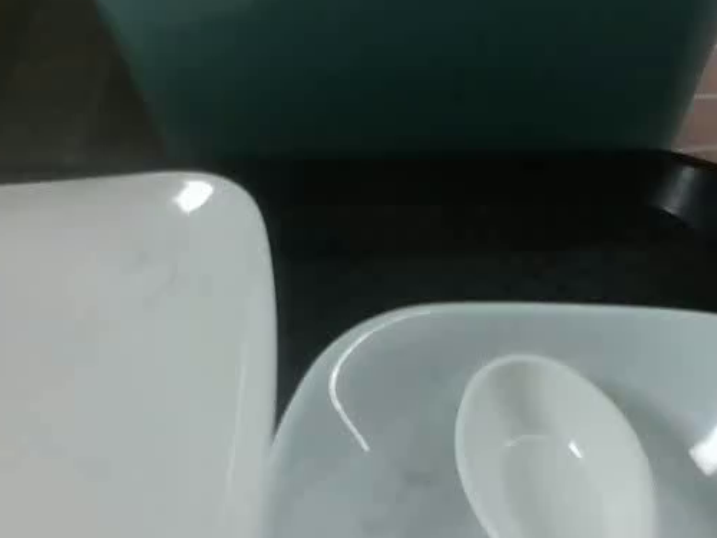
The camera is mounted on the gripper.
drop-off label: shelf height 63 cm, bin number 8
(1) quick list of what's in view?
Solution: two pale glossy dishes, small white oval scoop-like piece, dark surface, dark green object, bit of tiled surface
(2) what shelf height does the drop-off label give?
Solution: The label gives a shelf height of 63 cm.
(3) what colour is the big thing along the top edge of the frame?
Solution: dark teal green
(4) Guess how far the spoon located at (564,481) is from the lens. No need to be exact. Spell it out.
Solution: Two hundred seventy-six millimetres.
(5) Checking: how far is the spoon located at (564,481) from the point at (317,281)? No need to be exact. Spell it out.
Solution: One hundred thirty-five millimetres.
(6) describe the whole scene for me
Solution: Two pale, glossy dishes with rounded corners sit at the bottom of the view, and the right one has a small white oval piece with a hollow in it. Behind them is a dark surface with a large dark green object at the top. The image is dim and a bit blurry, with bright reflections on the dishes.
